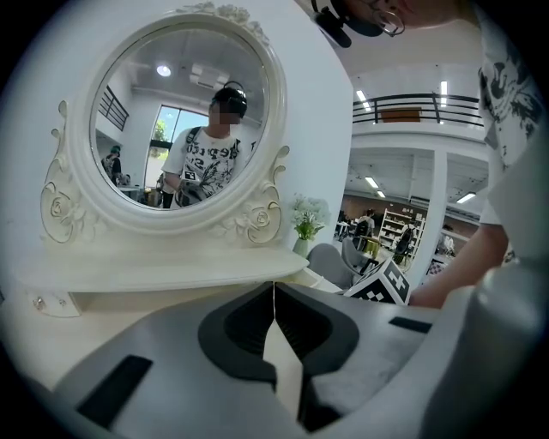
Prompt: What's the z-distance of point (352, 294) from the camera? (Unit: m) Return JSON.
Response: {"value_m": 0.153}

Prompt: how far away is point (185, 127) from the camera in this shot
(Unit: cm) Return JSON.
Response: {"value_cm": 24.0}

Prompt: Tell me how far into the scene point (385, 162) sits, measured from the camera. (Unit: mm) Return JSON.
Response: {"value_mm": 2678}

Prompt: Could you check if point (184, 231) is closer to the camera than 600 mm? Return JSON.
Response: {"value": true}

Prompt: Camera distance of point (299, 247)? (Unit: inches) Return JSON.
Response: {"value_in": 18.2}

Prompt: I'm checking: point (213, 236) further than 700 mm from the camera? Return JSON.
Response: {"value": false}

